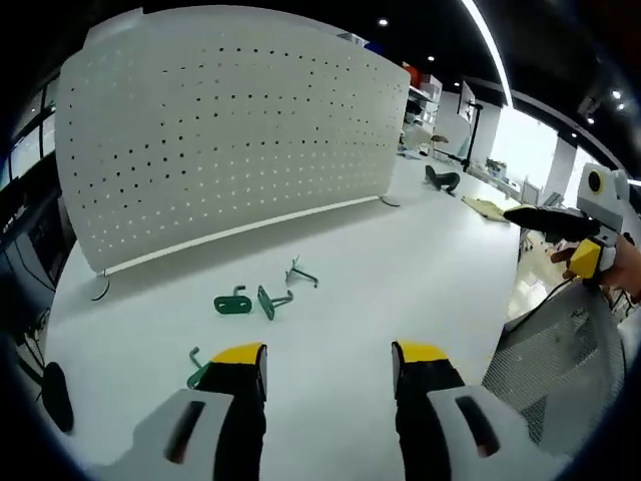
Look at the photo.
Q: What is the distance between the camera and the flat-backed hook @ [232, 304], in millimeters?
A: 217 mm
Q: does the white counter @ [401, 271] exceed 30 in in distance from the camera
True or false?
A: false
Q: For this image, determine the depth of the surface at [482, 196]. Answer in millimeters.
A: 895 mm
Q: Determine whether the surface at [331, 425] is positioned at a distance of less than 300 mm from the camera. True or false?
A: true
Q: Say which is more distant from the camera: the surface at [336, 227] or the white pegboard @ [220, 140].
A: the surface at [336, 227]
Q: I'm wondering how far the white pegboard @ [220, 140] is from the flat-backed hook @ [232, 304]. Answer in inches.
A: 8.9 in
